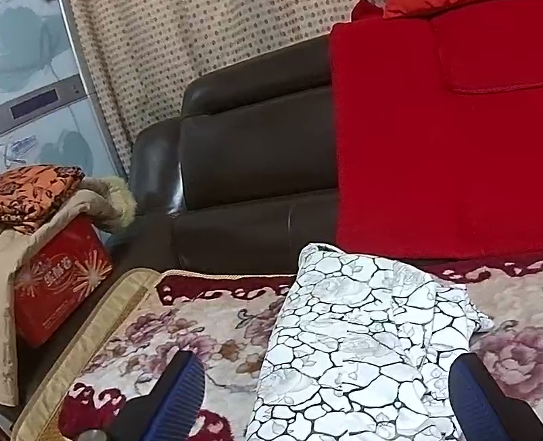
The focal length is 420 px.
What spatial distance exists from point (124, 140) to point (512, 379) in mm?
1454

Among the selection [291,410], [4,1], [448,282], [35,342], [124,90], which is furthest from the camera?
[124,90]

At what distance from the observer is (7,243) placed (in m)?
0.74

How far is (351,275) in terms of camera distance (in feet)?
1.81

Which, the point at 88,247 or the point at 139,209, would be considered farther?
the point at 139,209

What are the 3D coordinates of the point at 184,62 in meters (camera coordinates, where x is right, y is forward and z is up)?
(-0.291, 1.266, 0.513)

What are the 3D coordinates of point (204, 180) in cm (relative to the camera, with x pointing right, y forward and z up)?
(-18.4, 112.4, 11.0)

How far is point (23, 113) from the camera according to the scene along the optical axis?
1160 millimetres

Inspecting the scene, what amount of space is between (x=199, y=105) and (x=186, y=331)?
65.0cm

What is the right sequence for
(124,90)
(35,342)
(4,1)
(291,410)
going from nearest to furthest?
(291,410)
(35,342)
(4,1)
(124,90)

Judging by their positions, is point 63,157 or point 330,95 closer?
point 330,95

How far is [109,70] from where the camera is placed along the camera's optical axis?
1.38 metres

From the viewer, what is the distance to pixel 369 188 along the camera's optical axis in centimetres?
81.4

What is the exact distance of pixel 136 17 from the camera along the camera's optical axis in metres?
1.24

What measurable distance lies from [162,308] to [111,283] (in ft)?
0.60

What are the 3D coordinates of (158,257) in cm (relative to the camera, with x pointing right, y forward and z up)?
(-30.5, 108.5, -9.6)

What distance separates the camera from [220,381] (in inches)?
23.86

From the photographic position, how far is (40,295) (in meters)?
0.81

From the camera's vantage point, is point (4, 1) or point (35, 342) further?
point (4, 1)

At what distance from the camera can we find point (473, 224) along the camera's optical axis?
2.339ft

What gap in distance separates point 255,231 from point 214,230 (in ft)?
0.43

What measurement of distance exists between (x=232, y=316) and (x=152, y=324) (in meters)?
0.20

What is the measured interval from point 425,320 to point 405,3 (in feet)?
2.37
